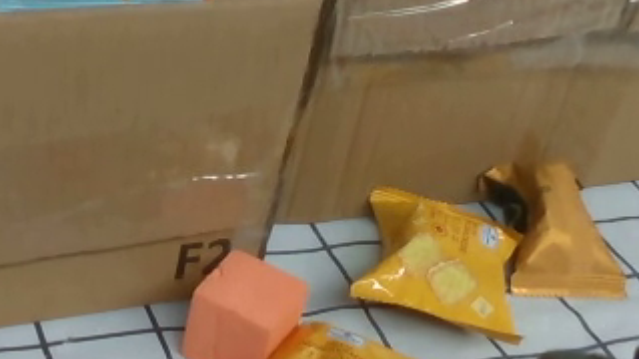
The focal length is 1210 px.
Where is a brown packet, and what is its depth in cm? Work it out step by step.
Pixel: (565, 257)
Endpoints: (533, 168), (571, 295)
Span in pixels = √((571 − 533)² + (295 − 168)²) = 133 px
True span ≈ 6.4 cm
Distance = focal length × true span / span in pixels = 1210 × 6.4 / 133 = 58.2 cm
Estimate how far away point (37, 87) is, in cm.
43.3
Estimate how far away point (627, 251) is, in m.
0.608
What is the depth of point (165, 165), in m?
0.481
